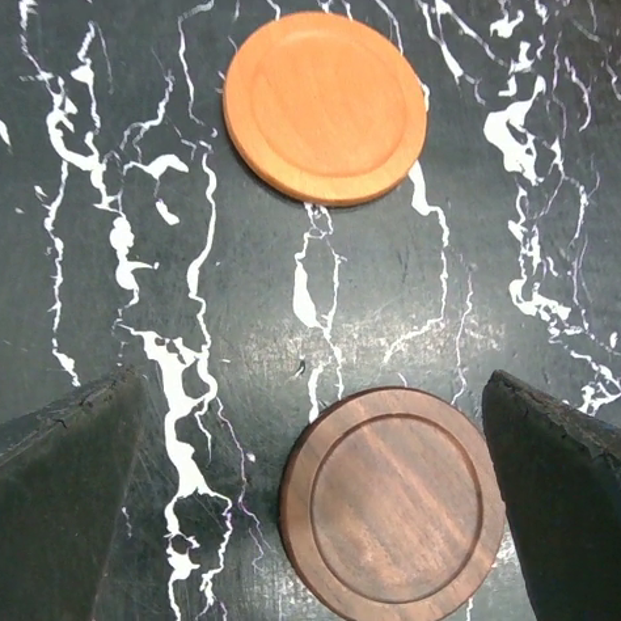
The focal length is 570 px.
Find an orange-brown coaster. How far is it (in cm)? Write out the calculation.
Location: (324, 106)
Edges: (238, 51), (411, 167)
Span in the image = sqrt((411 - 238)^2 + (167 - 51)^2) = 208 px
Actual span: about 8.8 cm
Depth = focal length * actual span / span in the image = 570 * 8.8 / 208 = 24.1 cm
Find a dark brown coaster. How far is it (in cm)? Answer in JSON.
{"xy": [392, 505], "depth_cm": 21.5}
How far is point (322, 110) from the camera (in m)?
0.24
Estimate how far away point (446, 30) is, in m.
0.27
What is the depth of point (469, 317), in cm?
24.5
